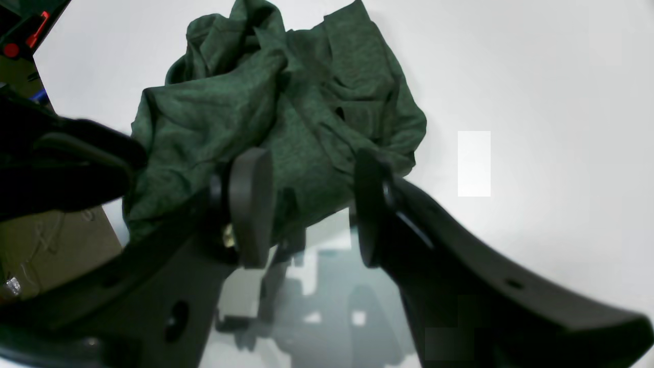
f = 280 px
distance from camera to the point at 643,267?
about 0.145m
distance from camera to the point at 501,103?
about 0.177m
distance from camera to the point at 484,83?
about 0.182m
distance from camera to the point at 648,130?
about 0.153m
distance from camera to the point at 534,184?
about 0.165m
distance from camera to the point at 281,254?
about 0.204m
